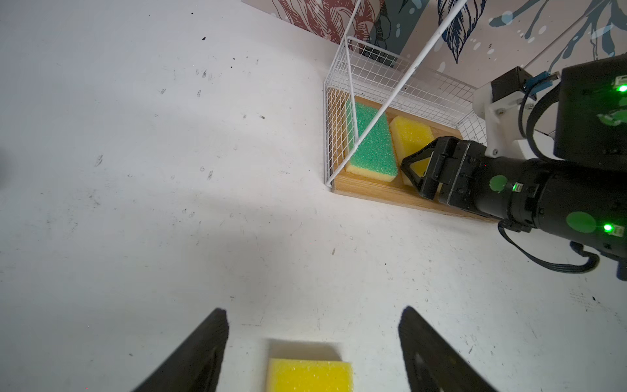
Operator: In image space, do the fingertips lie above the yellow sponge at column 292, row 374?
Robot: yes
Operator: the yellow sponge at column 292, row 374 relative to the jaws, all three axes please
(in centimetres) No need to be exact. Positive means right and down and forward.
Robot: [-1, 11, 3]
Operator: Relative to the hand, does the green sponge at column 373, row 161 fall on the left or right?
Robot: right
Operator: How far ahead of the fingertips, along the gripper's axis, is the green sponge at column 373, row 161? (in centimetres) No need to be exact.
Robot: 21
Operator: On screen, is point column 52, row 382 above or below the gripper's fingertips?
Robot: below
